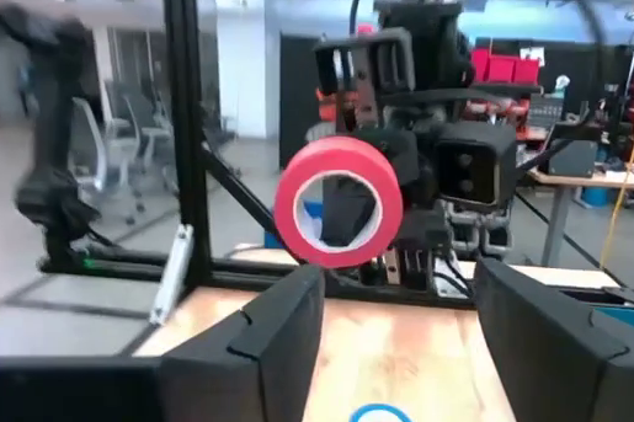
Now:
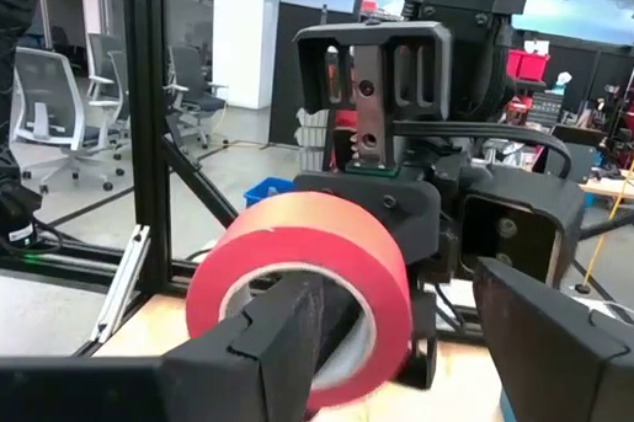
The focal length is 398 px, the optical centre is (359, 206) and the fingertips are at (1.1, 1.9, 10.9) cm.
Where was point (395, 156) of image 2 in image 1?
[386, 121]
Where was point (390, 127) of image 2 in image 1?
[379, 100]
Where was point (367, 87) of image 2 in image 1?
[361, 75]
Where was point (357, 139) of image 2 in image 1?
[359, 110]
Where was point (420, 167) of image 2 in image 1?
[402, 123]
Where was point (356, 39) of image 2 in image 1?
[351, 46]
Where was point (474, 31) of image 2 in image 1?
[429, 30]
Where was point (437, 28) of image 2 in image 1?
[401, 31]
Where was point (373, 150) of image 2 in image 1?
[370, 116]
